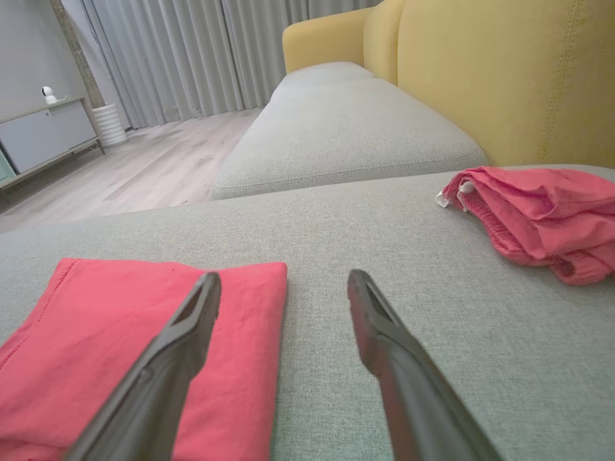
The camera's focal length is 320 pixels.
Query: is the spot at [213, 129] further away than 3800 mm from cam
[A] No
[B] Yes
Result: [A]
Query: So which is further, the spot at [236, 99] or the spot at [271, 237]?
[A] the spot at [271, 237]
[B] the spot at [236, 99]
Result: [B]
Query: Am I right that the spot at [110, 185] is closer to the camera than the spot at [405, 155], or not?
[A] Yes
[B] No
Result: [B]
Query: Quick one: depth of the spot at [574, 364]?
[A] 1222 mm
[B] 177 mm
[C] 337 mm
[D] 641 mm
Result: [B]
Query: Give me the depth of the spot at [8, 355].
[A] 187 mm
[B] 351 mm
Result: [A]
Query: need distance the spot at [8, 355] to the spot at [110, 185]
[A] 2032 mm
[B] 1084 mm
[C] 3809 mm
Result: [A]
